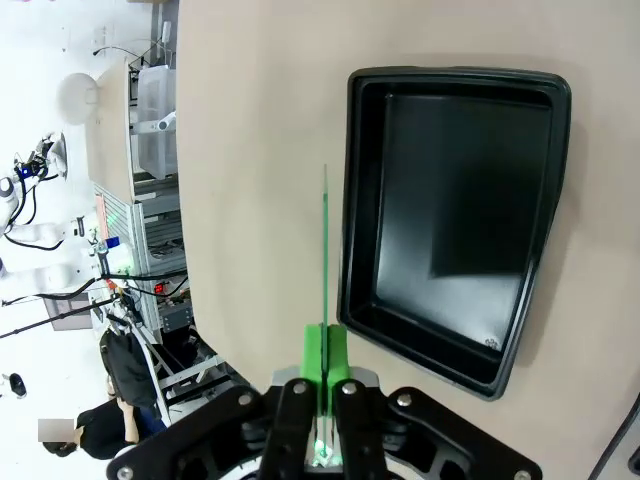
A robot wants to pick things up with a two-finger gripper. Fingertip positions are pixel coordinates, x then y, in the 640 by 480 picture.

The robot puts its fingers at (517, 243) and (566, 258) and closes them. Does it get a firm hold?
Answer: Yes

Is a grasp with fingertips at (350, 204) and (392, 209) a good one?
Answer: No

